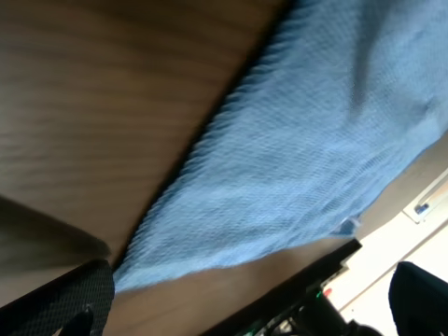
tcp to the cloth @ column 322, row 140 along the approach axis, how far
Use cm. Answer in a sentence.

Looking down the gripper's axis, the fingertips are behind the cloth @ column 322, row 140 by 6.0cm.

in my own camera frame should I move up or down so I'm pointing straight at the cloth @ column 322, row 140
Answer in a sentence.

For the fingers to point right at the cloth @ column 322, row 140, the wrist-cam view says move up.

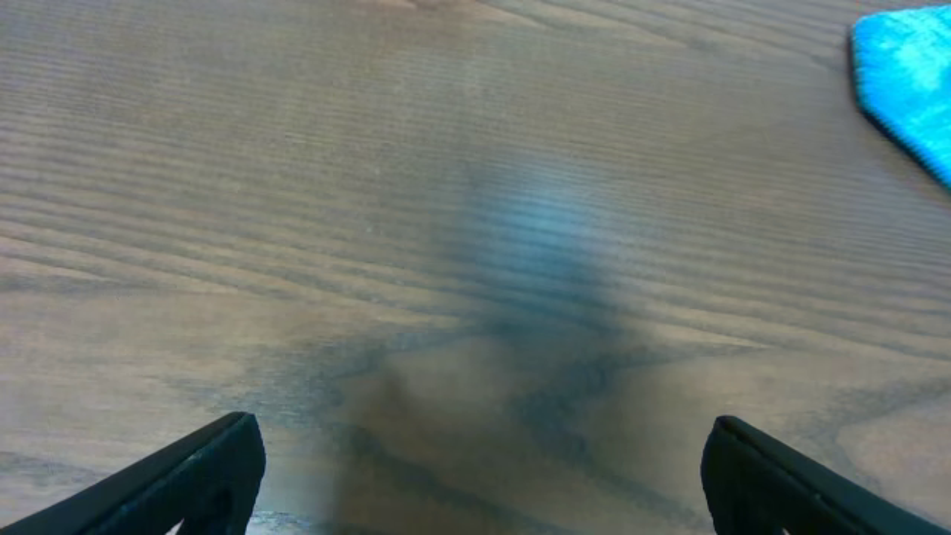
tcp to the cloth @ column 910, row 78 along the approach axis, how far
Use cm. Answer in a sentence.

Looking down the gripper's axis, the fingertips are behind the cloth @ column 910, row 78 by 22.9cm.

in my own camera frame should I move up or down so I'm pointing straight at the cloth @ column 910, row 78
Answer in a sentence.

For the fingers to point right at the cloth @ column 910, row 78, the wrist-cam view says move up.

